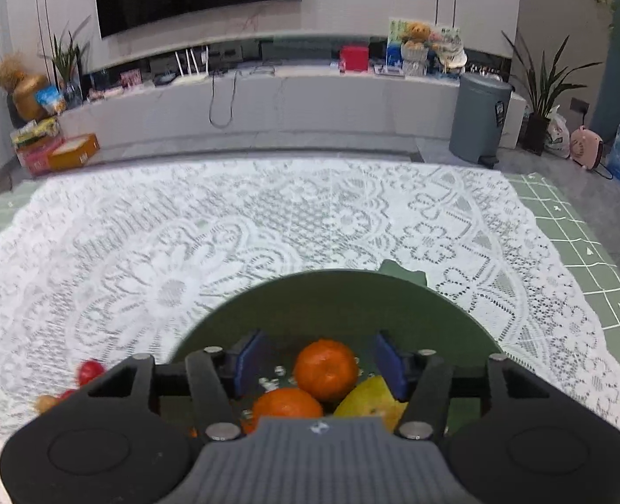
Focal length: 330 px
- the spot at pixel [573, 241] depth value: 35 centimeters
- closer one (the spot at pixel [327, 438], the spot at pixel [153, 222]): the spot at pixel [327, 438]
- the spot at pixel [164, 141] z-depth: 165 centimeters
